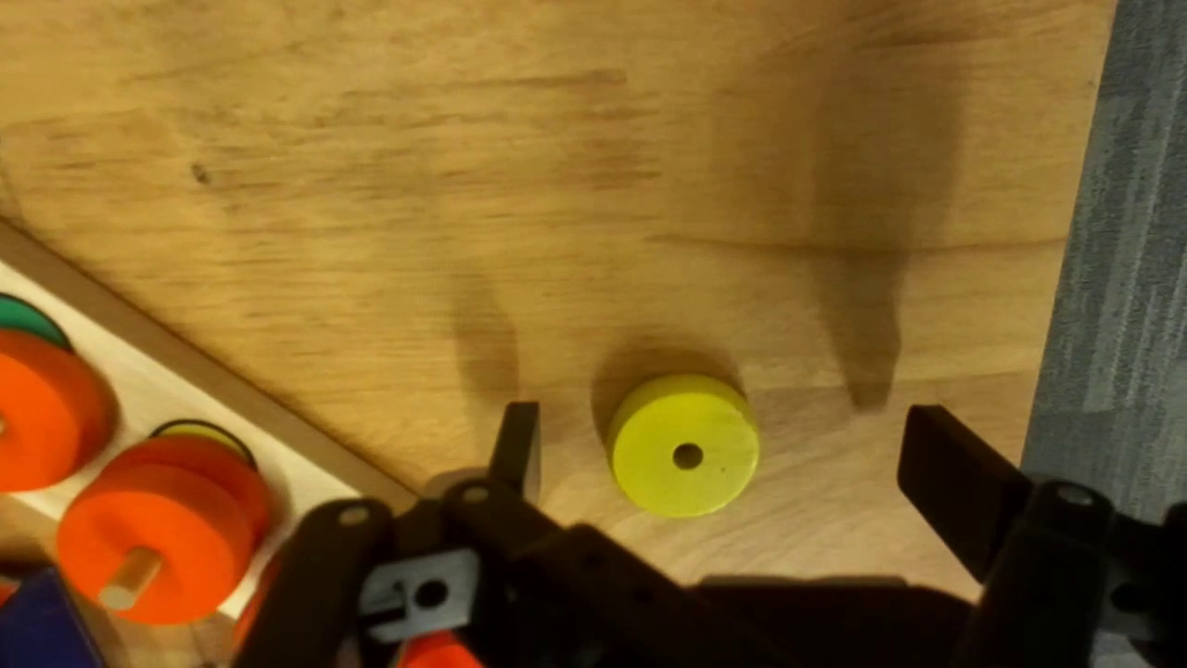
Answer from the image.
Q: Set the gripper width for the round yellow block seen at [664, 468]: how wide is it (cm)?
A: around 4 cm
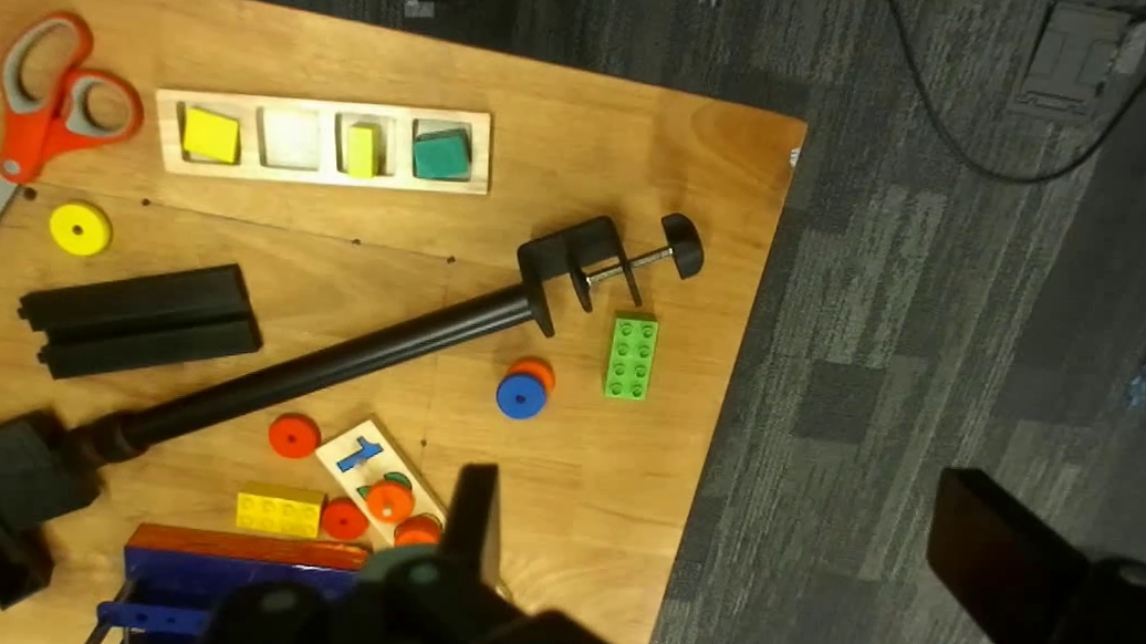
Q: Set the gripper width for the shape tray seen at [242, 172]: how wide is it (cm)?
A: around 6 cm
